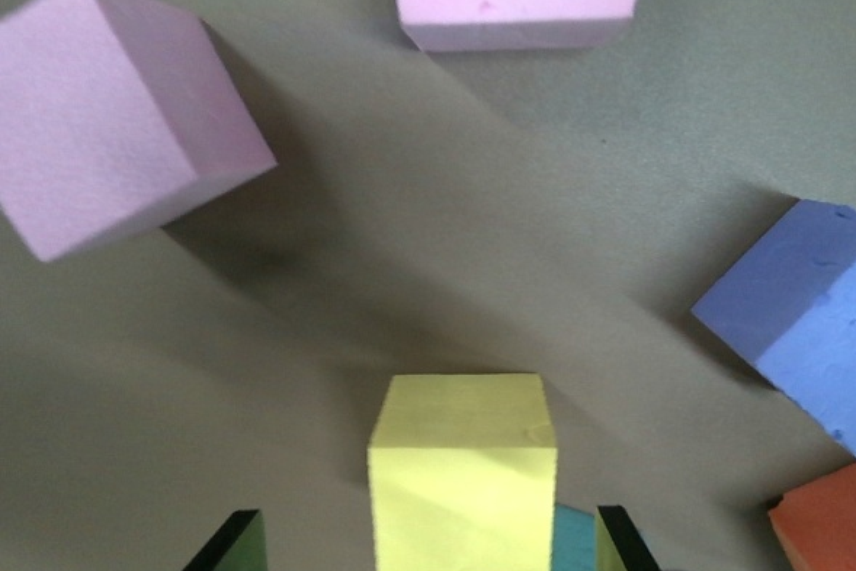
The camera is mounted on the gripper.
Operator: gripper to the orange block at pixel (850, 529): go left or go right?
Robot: right
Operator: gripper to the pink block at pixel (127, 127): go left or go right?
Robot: left
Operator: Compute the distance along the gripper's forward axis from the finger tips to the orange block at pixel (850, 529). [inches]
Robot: 2 inches
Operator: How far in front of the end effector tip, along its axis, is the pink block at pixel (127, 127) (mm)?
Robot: 6 millimeters
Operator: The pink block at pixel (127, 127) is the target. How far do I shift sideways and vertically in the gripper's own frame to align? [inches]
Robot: left: 3 inches, up: 4 inches
